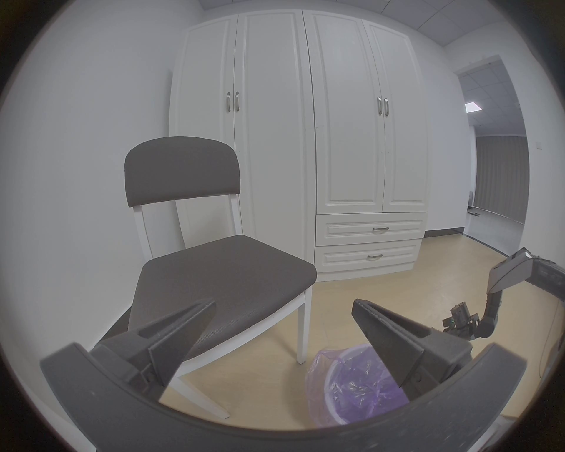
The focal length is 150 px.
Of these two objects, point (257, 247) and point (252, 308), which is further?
point (257, 247)

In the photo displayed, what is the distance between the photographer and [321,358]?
323mm

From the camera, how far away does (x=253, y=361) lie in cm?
46.3

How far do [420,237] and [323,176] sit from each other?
818mm

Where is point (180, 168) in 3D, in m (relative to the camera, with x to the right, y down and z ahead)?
(-0.317, -0.181, 0.406)

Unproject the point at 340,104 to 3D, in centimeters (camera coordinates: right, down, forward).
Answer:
(29.4, -61.9, 61.8)

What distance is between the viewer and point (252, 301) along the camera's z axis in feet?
0.782

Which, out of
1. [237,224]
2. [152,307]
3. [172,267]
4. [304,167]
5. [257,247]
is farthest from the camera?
[304,167]

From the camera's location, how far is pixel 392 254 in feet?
2.846

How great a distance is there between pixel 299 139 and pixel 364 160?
358 mm

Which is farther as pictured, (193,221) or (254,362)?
(193,221)

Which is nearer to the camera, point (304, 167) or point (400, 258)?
point (304, 167)

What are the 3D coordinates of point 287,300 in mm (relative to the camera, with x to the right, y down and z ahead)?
(9, 134, 261)

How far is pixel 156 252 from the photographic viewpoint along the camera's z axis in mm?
822

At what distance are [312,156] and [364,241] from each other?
0.565 m

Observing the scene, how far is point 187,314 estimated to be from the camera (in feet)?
0.217

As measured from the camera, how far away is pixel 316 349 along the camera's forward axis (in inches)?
19.91

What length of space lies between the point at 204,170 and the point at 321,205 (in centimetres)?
56.6

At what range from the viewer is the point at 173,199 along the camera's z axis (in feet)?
1.366

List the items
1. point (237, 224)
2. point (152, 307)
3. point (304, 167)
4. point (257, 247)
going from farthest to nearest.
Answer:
point (304, 167)
point (237, 224)
point (257, 247)
point (152, 307)

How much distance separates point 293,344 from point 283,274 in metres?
0.450

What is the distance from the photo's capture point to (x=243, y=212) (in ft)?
2.608

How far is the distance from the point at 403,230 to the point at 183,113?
1.472 meters
